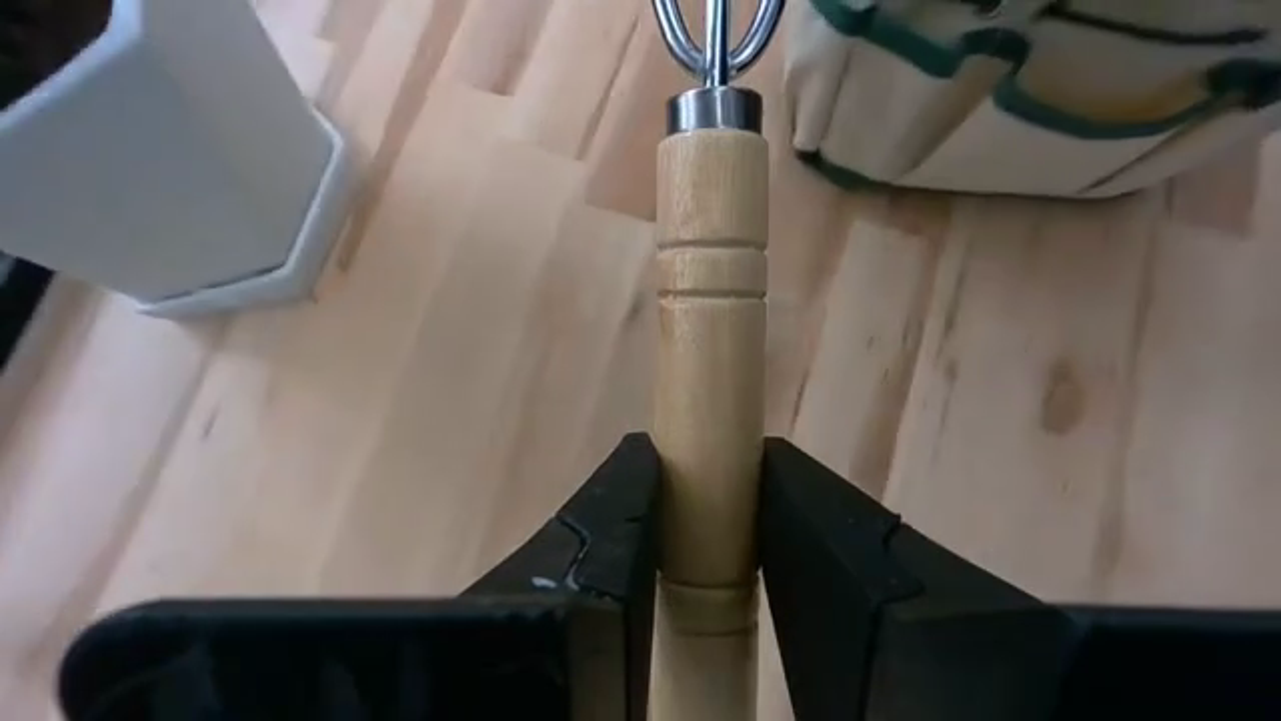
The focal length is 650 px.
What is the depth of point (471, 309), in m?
0.306
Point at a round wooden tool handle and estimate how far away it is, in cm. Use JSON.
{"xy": [713, 161], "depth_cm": 9.2}
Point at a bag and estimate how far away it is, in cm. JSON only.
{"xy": [1061, 99], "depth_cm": 21.6}
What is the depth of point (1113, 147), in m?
0.236
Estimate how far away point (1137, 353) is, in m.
0.291
